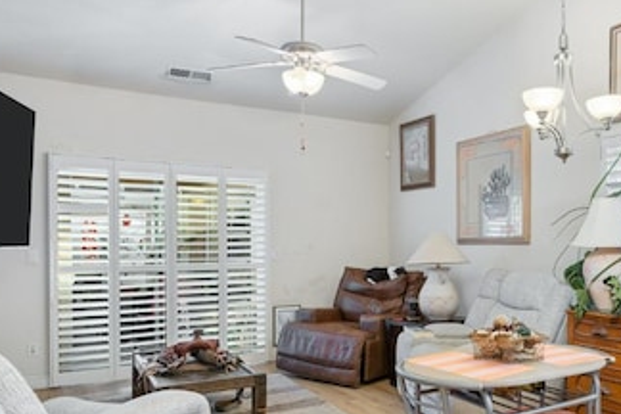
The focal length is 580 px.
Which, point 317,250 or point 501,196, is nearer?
point 501,196

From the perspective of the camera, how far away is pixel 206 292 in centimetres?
594

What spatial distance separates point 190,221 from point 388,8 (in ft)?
9.03

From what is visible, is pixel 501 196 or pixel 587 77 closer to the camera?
pixel 587 77

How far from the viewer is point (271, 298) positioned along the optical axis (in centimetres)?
623

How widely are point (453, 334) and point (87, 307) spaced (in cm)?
328

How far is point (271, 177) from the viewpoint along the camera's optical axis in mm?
6329

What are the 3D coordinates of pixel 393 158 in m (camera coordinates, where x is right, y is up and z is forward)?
(0.98, 0.56, 6.69)

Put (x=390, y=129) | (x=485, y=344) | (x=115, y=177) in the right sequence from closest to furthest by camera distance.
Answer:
(x=485, y=344)
(x=115, y=177)
(x=390, y=129)

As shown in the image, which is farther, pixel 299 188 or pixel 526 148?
pixel 299 188

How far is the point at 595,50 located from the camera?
156 inches

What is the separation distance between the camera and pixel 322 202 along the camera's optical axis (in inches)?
257

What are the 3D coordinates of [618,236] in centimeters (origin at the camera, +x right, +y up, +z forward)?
(176, -16, 305)

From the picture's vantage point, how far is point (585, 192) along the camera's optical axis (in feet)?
13.0

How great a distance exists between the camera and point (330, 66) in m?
3.58

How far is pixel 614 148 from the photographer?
147 inches

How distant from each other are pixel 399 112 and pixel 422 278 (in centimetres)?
201

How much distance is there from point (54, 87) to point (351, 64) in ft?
8.37

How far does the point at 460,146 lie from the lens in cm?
541

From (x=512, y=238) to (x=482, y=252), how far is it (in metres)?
0.46

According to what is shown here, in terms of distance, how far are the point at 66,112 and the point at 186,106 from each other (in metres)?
1.01

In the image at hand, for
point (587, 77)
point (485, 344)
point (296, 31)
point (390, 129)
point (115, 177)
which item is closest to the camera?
point (485, 344)

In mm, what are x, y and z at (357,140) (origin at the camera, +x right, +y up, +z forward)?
(565, 742, 6729)
